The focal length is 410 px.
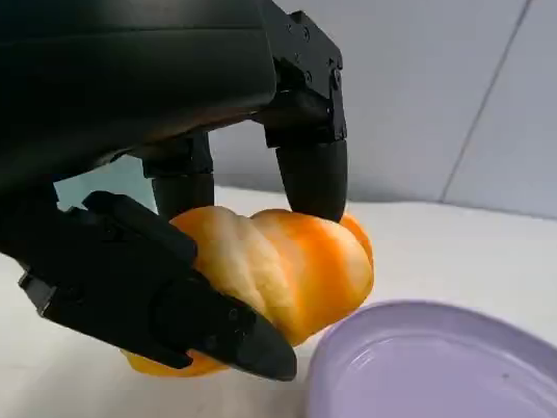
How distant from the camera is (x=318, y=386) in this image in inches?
8.62

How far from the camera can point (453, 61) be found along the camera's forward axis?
0.47m

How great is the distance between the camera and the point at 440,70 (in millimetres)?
474

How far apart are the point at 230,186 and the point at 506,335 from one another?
13.19 inches

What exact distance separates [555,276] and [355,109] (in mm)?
280

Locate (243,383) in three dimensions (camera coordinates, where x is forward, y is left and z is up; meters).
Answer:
(0.228, 0.019, -0.097)

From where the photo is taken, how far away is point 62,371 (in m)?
0.21

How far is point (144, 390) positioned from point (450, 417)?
0.17 metres

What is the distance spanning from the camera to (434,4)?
0.44m

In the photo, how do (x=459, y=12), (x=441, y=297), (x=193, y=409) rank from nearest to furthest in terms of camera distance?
(x=193, y=409), (x=441, y=297), (x=459, y=12)

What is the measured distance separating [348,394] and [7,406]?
0.17 meters

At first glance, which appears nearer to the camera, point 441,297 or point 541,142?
point 441,297

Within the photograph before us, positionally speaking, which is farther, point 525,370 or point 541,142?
point 541,142

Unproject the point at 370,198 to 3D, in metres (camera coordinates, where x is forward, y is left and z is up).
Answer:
(0.558, -0.125, 0.015)

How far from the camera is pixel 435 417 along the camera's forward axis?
22.6cm

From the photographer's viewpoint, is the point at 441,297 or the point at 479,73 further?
the point at 479,73

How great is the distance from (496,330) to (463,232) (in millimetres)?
205

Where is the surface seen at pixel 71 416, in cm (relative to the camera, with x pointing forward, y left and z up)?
(19.4, 9.9, -9.9)

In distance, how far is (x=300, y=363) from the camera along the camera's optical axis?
25.0 cm

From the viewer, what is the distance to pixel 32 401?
19.7cm

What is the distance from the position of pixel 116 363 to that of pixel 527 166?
0.54 metres

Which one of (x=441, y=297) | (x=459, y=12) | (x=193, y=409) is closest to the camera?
(x=193, y=409)

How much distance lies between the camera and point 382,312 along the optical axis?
274mm
